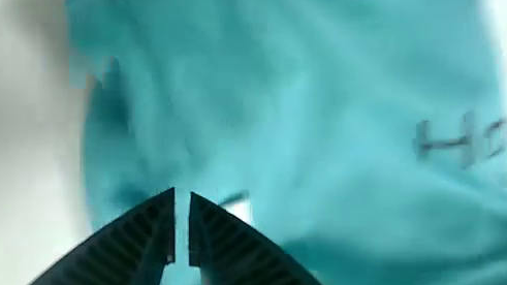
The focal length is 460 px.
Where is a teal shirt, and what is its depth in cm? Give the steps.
Location: (306, 96)
Endpoints: (84, 178), (505, 105)
Apparent span = √((505 - 84)² + (178 - 105)²) = 427 px
True span ≈ 15.7 cm
Distance = focal length × true span / apparent span = 460 × 15.7 / 427 = 16.9 cm
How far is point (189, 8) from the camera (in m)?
0.144
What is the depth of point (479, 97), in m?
0.174
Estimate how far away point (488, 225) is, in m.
0.182
